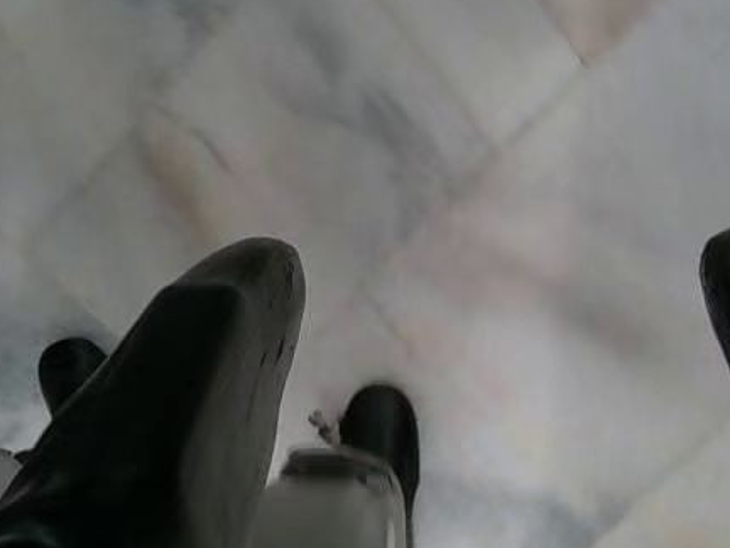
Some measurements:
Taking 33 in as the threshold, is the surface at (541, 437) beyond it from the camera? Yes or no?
No.
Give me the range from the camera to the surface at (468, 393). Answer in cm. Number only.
61.9
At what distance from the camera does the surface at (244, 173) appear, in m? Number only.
0.633
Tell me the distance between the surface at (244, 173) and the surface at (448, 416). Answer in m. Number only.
0.292
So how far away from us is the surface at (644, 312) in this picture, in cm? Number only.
59.2
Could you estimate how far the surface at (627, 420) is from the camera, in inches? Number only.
23.6
